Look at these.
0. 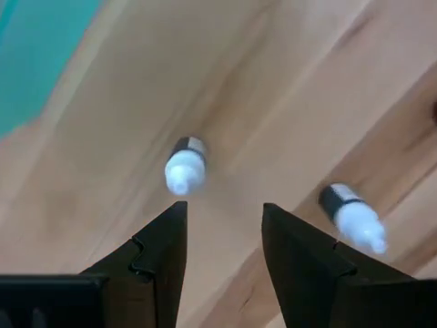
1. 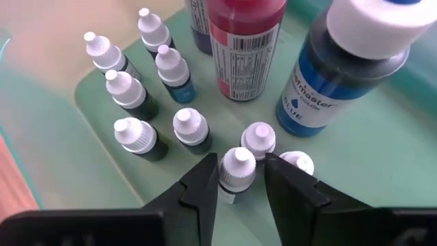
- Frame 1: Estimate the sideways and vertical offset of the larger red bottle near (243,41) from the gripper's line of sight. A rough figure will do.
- left by 0 cm, up by 6 cm
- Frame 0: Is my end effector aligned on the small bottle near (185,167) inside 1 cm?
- no
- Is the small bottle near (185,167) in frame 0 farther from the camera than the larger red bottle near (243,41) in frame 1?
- yes
